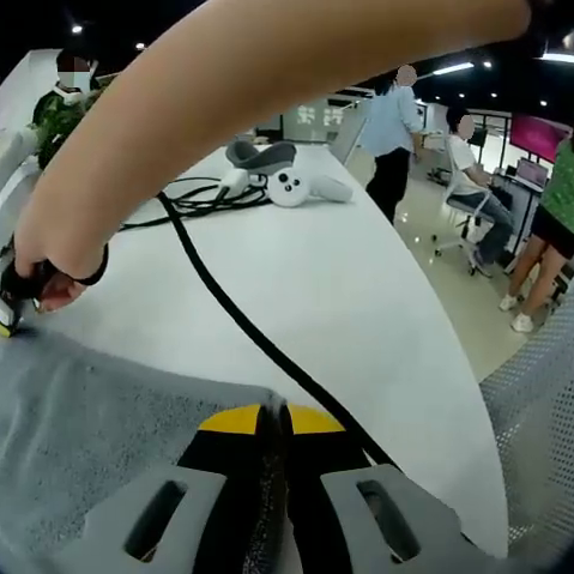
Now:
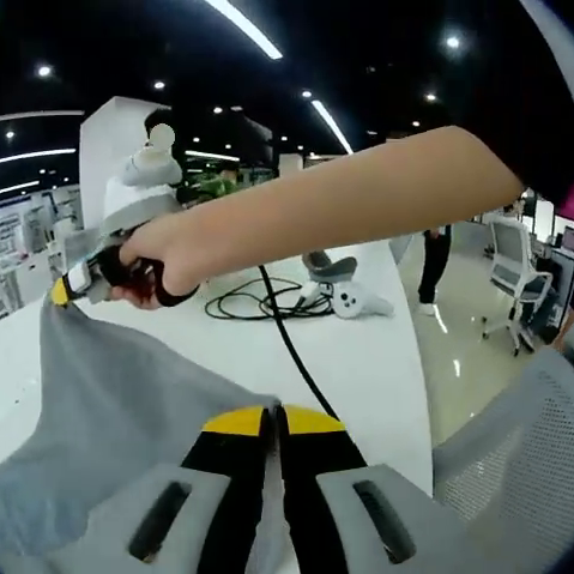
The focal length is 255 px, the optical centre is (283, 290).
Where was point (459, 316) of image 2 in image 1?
[406, 233]
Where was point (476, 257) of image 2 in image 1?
[421, 180]
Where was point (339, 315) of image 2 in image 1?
[278, 204]
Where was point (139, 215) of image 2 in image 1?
moved
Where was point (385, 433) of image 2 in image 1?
[399, 373]
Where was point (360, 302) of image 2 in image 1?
[305, 185]
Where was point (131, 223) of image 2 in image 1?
moved
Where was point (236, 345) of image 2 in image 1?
[129, 258]
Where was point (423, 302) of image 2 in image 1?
hidden
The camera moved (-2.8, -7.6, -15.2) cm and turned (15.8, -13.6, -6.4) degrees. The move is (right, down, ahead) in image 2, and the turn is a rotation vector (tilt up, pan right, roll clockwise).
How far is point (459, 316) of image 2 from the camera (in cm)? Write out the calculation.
Match in image 1: (406, 233)
Lens distortion: too large to triangulate
Depth ≈ 216.7 cm
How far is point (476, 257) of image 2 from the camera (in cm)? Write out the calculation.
Match in image 1: (421, 180)
Lens distortion: too large to triangulate
Depth ≈ 418.9 cm
